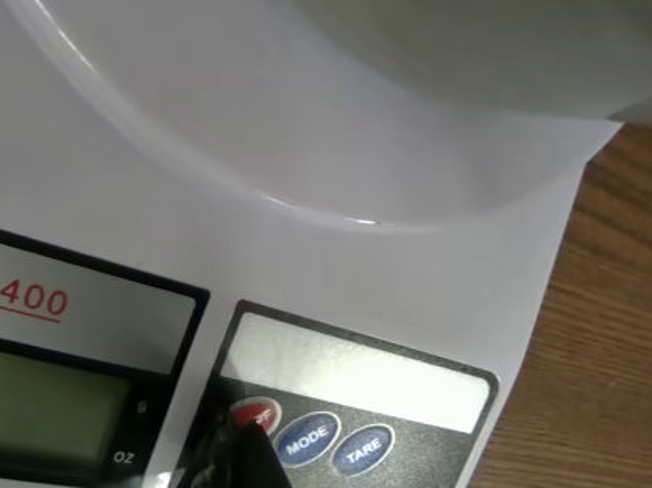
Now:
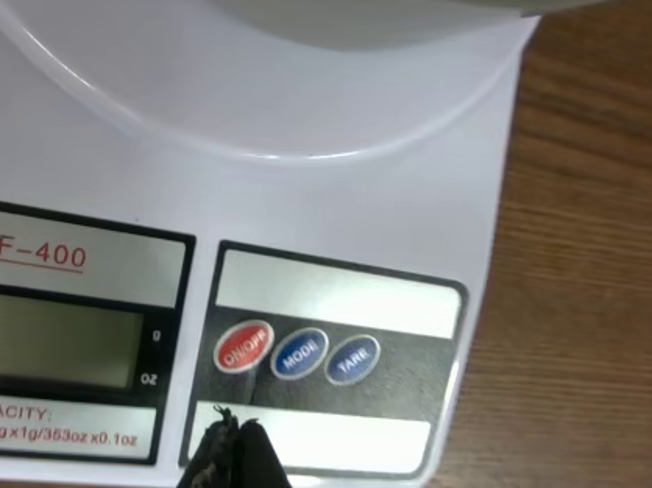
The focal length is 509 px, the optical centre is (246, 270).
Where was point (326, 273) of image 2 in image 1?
[354, 350]
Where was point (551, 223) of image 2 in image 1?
[574, 304]
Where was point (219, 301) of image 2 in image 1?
[224, 372]
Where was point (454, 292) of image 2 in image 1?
[484, 383]
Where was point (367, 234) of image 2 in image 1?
[406, 310]
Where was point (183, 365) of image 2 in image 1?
[168, 443]
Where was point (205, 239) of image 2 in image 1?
[220, 296]
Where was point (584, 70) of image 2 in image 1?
[634, 144]
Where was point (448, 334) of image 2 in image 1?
[469, 428]
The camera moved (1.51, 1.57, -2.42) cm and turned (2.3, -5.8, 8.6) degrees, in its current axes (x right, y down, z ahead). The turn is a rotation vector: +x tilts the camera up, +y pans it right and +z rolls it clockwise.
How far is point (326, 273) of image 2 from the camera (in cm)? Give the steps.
Match in image 1: (354, 350)
Lens distortion: small
Without the rotation = (354, 350) rotated by (-2.3, 5.8, -8.6) degrees = (423, 352)
Disparity in x = 423 - 326 = 97 px
Pixels from centre = 423 - 246 = 177 px
Depth = (focal length * move right - pixels from centre * move ahead) / disparity = (509 * 1.51 - 177 * (-2.42)) / 97 = (768.59 - (-428.34)) / 97 = 1196.93 / 97 = 12.3 cm
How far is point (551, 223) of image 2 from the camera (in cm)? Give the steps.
Match in image 1: (574, 304)
Lens distortion: small
Without the rotation = (574, 304) rotated by (-2.3, 5.8, -8.6) degrees = (656, 270)
Disparity in x = 656 - 551 = 105 px
Pixels from centre = 656 - 246 = 410 px
Depth = (focal length * move right - pixels from centre * move ahead) / disparity = (509 * 1.51 - 410 * (-2.42)) / 105 = (768.59 - (-992.2)) / 105 = 1760.79 / 105 = 16.8 cm
